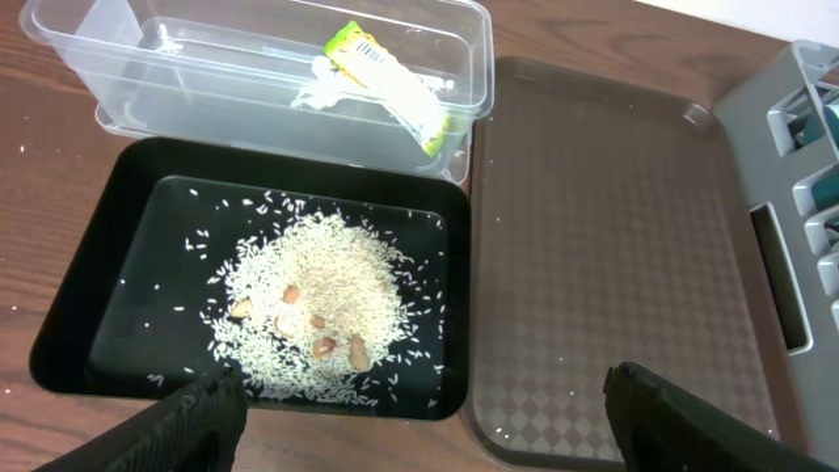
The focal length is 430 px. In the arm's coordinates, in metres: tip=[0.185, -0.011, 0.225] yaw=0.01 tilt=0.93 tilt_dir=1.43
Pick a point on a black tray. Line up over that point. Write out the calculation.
Black tray: at (114, 336)
Where the gripper would land: (352, 425)
Offset right in the image ≈ -0.170 m
Offset up in the image ≈ 0.053 m
Image right, in the arm's axes = (cos(yaw), sin(yaw)) = (cos(0.01), sin(0.01)) = (1.000, 0.010)
Image up, in the arm's axes = (-sin(yaw), cos(yaw)) = (-0.010, 1.000)
Move = offset right × image right + offset up × image up = -0.170 × (1.000, 0.010) + 0.053 × (-0.010, 1.000) = (-0.171, 0.051) m
Target = tip + move = (0.185, -0.011) + (-0.171, 0.051) = (0.014, 0.040) m
Distance to move = √((-0.171)² + 0.051²) = 0.178 m
Lined up to begin with (within 0.02 m)? 0.178 ≥ 0.02, so no
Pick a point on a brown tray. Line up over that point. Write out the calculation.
Brown tray: at (619, 268)
Where the gripper would land: (352, 425)
Offset right in the image ≈ 0.236 m
Offset up in the image ≈ 0.140 m
Image right, in the arm's axes = (cos(yaw), sin(yaw)) = (cos(0.01), sin(0.01)) = (1.000, 0.010)
Image up, in the arm's axes = (-sin(yaw), cos(yaw)) = (-0.010, 1.000)
Move = offset right × image right + offset up × image up = 0.236 × (1.000, 0.010) + 0.140 × (-0.010, 1.000) = (0.235, 0.142) m
Target = tip + move = (0.185, -0.011) + (0.235, 0.142) = (0.420, 0.131) m
Distance to move = √(0.235² + 0.142²) = 0.275 m
Lined up to begin with (within 0.02 m)? 0.275 ≥ 0.02, so no
